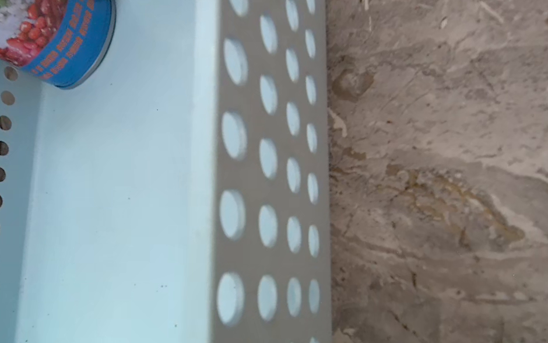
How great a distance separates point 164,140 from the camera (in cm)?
18.5

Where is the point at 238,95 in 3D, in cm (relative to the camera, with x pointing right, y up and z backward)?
(-0.8, 1.5, -8.6)

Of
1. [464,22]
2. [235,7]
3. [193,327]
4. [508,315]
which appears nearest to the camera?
[193,327]

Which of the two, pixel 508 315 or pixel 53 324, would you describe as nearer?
pixel 508 315

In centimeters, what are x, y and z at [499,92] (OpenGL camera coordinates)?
(6.7, 2.1, -12.7)

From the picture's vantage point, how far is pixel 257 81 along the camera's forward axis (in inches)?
3.78

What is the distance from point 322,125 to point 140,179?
9.6 centimetres

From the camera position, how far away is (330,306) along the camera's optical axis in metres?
0.13

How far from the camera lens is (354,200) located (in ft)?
0.46

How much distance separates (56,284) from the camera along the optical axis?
0.20 metres

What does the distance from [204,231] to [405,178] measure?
8.3 cm

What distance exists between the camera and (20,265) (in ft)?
0.70

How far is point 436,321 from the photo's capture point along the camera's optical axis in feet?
0.39

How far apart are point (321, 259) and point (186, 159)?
0.08 meters

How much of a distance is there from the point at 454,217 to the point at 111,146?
163 millimetres

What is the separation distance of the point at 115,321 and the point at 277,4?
0.481 feet

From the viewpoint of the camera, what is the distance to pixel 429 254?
12.4cm

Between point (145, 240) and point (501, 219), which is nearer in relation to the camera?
point (501, 219)

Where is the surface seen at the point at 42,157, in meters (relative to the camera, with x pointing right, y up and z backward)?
(-0.142, 0.007, -0.229)

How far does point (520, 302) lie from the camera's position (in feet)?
0.36

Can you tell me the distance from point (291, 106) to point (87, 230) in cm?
14.0

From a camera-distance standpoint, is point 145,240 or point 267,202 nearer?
point 267,202

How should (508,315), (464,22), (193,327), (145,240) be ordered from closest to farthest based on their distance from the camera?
(193,327), (508,315), (464,22), (145,240)
